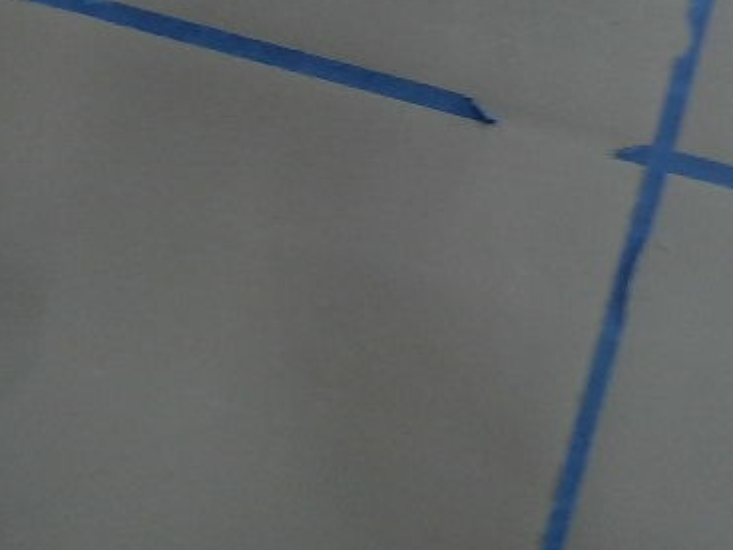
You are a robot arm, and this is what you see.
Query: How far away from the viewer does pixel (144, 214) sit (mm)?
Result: Around 422 millimeters.
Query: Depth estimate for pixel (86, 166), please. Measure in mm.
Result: About 422 millimeters from the camera.
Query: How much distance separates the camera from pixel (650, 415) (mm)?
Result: Its depth is about 409 millimeters.
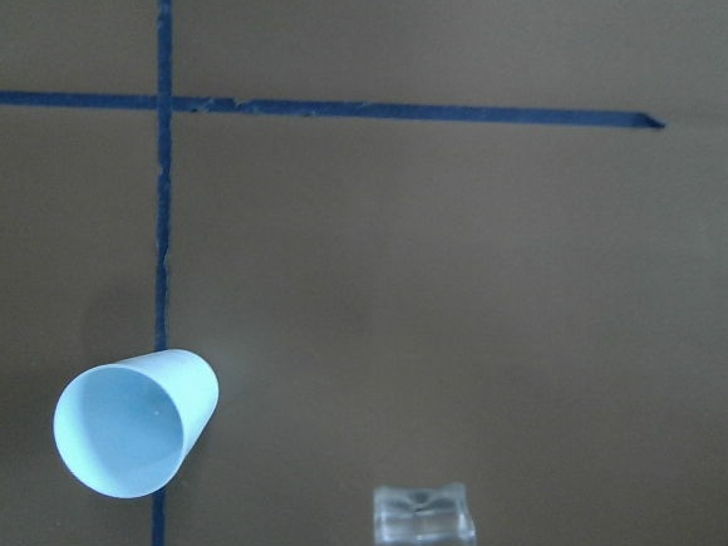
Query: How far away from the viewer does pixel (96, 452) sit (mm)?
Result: Around 349 millimeters.
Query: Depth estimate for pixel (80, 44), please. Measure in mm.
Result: About 388 millimeters from the camera.
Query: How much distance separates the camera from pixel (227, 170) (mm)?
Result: Its depth is about 386 millimeters.
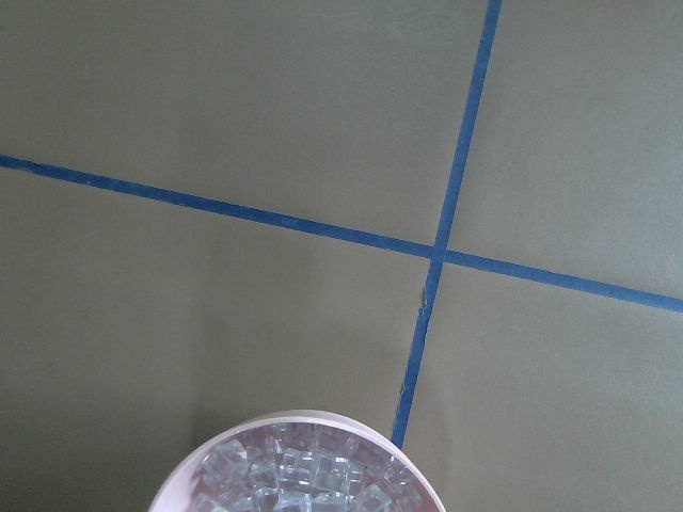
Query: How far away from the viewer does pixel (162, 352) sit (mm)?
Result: Around 404 millimeters.
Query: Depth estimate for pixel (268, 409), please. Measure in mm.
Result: About 402 millimeters from the camera.
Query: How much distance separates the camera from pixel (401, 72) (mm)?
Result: Its depth is about 395 millimeters.
